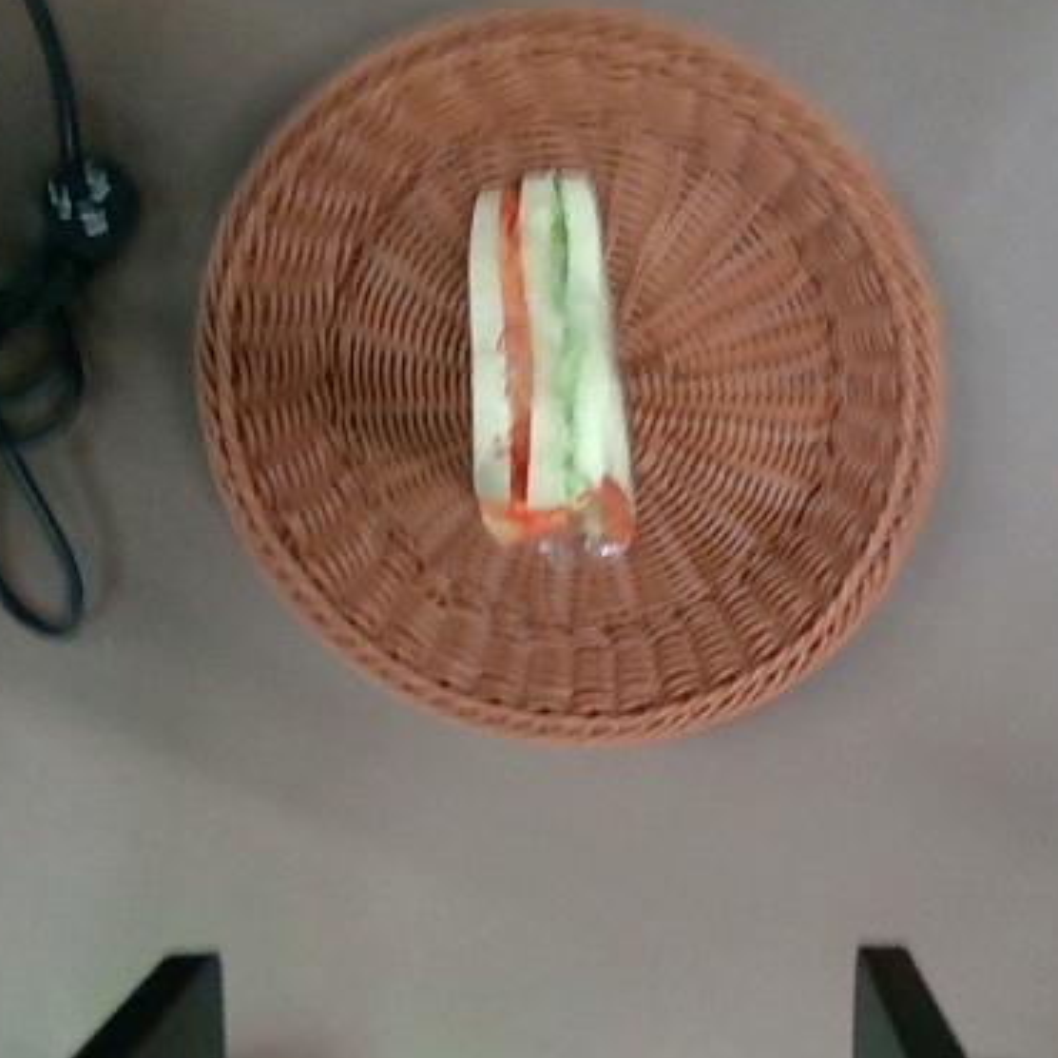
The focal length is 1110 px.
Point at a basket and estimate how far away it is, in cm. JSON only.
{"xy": [759, 571], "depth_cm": 48.7}
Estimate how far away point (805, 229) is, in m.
0.437
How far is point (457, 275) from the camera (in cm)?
46.0
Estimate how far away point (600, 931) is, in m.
0.562
